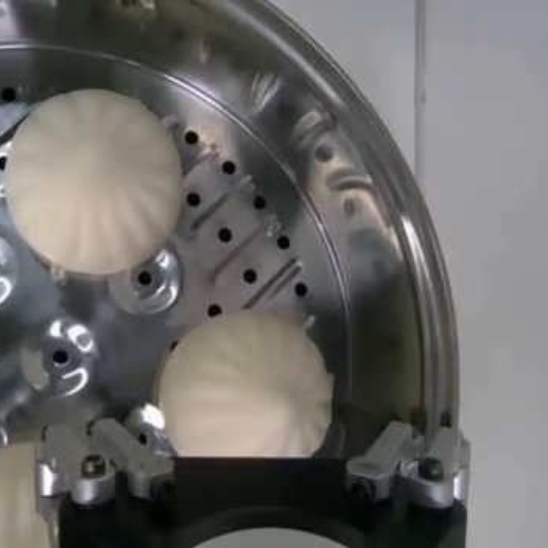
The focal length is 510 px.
The steamed baozi — how wide is it in reality? Roughly is fine.
=> about 7 cm
From where this photo was taken, how far away is the steamed baozi? Roughly is fine.
=> about 19 cm
